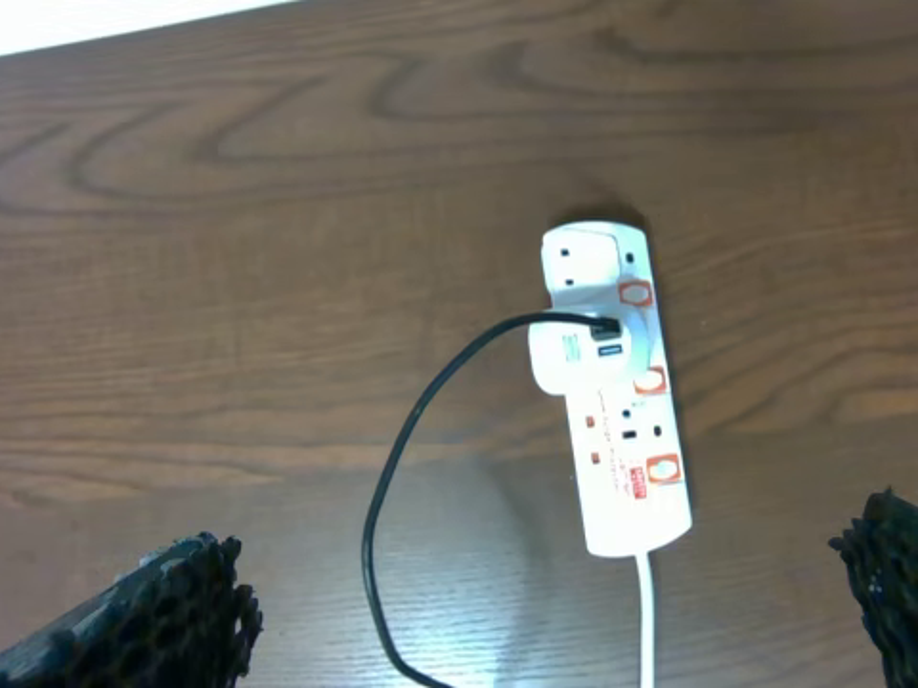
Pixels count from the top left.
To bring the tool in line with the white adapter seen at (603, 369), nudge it right.
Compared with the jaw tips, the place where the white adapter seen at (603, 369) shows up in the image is higher.
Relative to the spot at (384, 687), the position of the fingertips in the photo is higher.
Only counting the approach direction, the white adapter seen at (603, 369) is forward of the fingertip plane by 24.3 centimeters.
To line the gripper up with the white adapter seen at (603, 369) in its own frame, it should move 4.7 centimeters to the right and 9.0 centimeters down.
